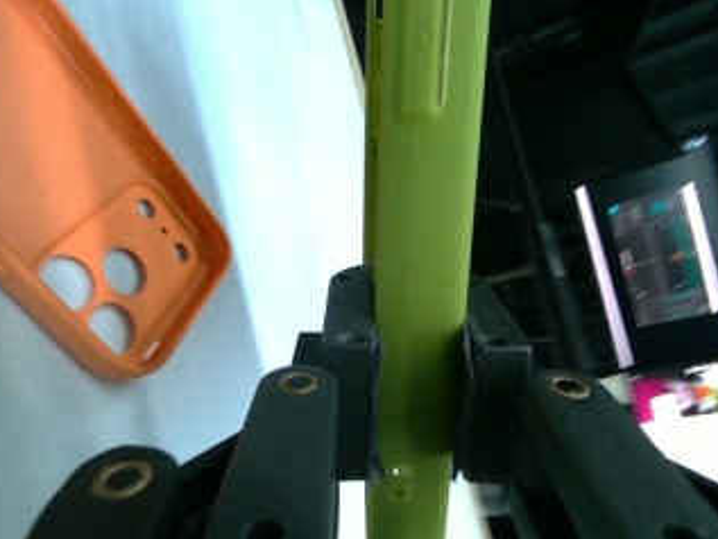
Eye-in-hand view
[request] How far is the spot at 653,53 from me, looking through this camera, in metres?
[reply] 1.154 m from the camera.
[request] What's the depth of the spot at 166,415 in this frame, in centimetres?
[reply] That's 16.7 cm.
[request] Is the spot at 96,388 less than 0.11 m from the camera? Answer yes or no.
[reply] No
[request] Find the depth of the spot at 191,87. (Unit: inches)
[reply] Close to 8.8 in.
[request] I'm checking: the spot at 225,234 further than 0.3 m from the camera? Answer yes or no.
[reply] No
